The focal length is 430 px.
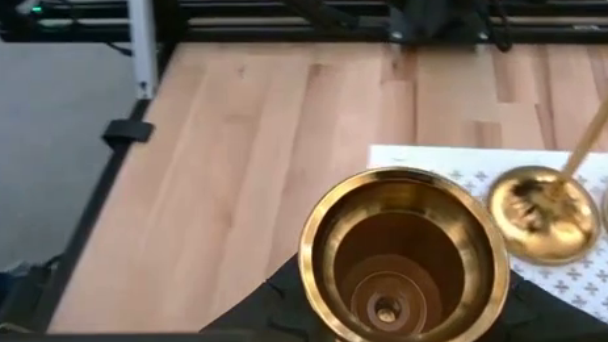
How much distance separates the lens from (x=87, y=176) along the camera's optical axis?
159.4 cm

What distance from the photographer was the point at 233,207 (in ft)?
1.49

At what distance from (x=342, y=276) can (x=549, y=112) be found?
464 mm

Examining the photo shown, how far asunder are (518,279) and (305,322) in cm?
4.1

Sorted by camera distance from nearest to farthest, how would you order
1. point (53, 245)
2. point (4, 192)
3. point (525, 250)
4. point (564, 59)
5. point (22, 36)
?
point (525, 250)
point (564, 59)
point (22, 36)
point (53, 245)
point (4, 192)

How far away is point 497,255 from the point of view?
0.229ft

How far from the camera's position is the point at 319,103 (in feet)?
1.69

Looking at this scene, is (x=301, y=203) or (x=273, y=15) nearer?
(x=301, y=203)

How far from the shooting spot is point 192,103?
549 millimetres

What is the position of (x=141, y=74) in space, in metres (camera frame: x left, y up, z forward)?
(0.206, 0.123, 0.564)

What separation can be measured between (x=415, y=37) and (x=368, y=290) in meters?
0.49

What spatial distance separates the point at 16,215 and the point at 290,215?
1.49m

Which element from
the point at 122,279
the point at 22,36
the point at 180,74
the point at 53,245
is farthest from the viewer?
the point at 53,245

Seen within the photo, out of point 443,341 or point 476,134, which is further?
point 476,134

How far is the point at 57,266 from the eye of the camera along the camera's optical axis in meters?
0.45

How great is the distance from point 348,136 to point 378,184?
405 millimetres

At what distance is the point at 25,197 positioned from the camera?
1594mm

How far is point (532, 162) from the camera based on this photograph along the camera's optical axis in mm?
271

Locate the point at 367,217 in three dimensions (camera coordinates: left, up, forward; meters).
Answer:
(-0.013, -0.009, 0.085)

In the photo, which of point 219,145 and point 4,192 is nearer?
point 219,145

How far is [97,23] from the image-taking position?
0.67 meters

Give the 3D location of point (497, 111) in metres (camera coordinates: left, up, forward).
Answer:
(-0.221, 0.068, 0.467)

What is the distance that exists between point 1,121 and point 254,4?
1.69 m
